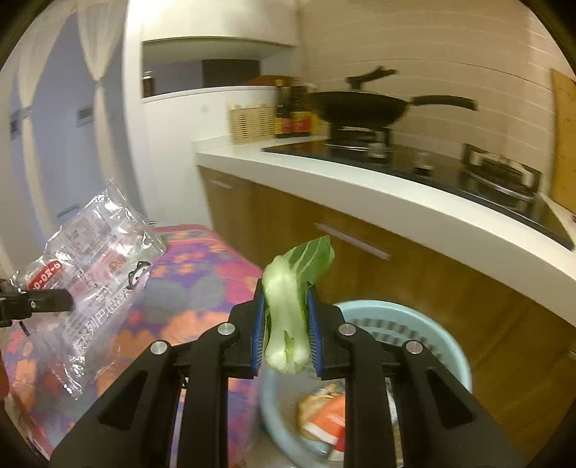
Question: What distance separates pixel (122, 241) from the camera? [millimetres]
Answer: 151 millimetres

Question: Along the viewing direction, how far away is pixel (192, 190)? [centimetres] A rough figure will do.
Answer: 82 centimetres

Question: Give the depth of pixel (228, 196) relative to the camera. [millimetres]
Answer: 684 millimetres

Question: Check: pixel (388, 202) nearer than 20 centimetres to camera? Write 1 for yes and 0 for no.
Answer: 0

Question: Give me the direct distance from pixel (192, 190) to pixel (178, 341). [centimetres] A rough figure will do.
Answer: 73 centimetres

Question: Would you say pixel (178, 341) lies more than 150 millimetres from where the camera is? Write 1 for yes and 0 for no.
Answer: 1

